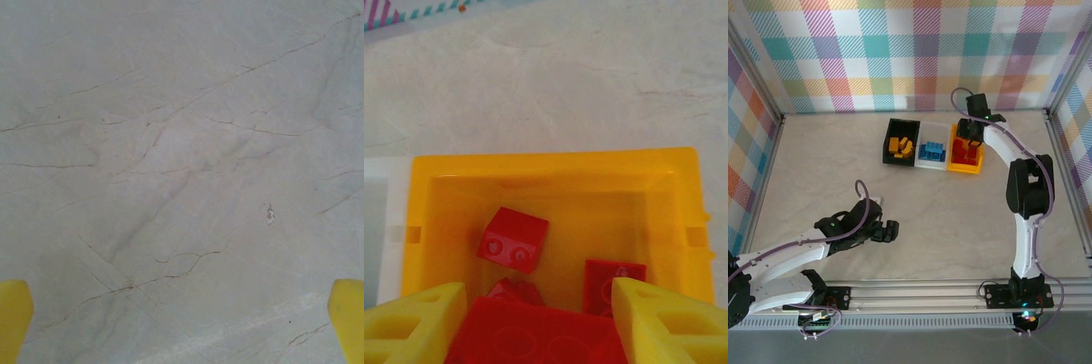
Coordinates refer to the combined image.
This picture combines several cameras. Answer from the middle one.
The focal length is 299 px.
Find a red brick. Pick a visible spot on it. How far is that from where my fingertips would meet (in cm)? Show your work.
Where the fingertips would meet: at (536, 295), depth ≈ 9.3 cm
Red brick: at (535, 341), depth ≈ 7.8 cm
Ahead = object depth - fingertip depth = 7.8 - 9.3 = -1.5 cm
Right of the fingertips ≈ 0.0 cm
Down from the fingertips ≈ 0.7 cm
Total distance = sqrt(ahead^2 + right^2 + down^2) = sqrt((-1.5)^2 + 0.0^2 + 0.7^2) = 1.7 cm
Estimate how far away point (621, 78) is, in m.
0.207
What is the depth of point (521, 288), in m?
0.170
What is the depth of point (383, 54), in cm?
24.2
